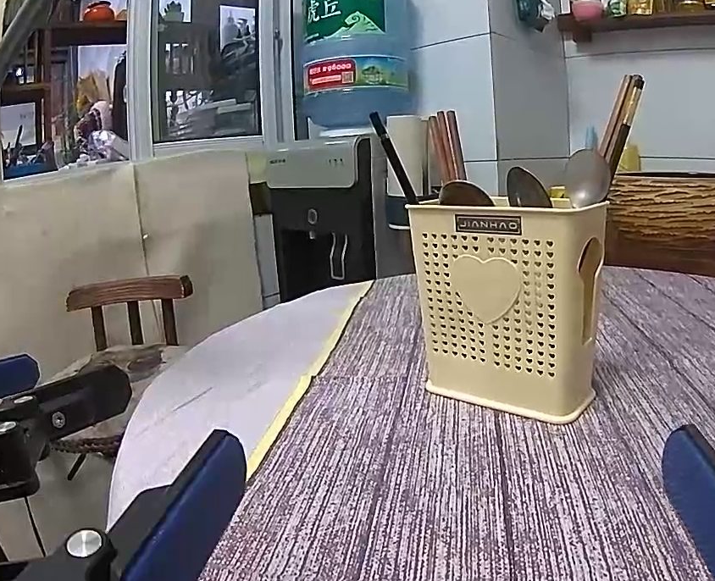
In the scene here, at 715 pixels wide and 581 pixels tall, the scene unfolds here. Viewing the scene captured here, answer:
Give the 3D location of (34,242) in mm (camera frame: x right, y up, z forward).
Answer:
(-656, 90, 897)

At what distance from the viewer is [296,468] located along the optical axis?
33.0 centimetres

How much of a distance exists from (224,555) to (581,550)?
185 millimetres

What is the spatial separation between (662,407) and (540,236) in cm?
16.7

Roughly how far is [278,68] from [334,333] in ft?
3.153

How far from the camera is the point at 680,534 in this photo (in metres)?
0.208

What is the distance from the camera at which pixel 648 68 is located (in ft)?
3.706

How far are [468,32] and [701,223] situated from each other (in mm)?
668

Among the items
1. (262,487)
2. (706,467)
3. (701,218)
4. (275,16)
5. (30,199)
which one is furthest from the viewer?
(275,16)

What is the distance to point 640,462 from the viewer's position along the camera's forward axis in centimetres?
27.8

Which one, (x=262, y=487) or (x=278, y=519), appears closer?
(x=278, y=519)

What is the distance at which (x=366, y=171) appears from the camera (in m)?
1.046

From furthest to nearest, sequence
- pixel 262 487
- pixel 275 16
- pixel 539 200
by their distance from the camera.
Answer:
pixel 275 16 > pixel 539 200 > pixel 262 487

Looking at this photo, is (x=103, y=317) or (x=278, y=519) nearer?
(x=278, y=519)

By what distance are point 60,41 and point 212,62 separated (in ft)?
1.349

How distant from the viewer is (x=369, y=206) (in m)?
1.068

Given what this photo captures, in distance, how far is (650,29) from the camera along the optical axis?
109.4 centimetres

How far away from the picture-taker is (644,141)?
3.903 ft

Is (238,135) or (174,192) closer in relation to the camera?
(174,192)

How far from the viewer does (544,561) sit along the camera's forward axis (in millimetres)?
216

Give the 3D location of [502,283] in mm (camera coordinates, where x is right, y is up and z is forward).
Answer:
(99, 5, 348)

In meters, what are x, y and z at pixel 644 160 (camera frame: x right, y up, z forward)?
(0.750, 0.351, 1.202)

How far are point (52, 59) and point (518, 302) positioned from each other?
1208 millimetres
